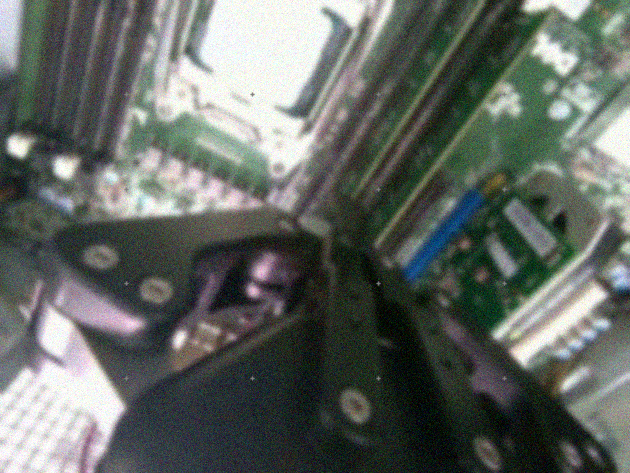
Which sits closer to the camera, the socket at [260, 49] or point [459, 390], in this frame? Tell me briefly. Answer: Pretty sure it's point [459, 390].
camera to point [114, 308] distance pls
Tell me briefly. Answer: 0.067m from the camera.
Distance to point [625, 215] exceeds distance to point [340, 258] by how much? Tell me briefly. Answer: Point [625, 215] is 0.069m farther back.
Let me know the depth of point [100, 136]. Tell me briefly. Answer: It's 0.178m away.
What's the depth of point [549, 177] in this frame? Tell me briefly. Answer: Point [549, 177] sits about 0.149m away.
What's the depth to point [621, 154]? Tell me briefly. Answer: Depth: 0.165m.
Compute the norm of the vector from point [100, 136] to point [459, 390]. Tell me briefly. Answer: approx 0.178m
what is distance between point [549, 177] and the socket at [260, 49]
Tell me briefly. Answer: Looks like 0.122m.
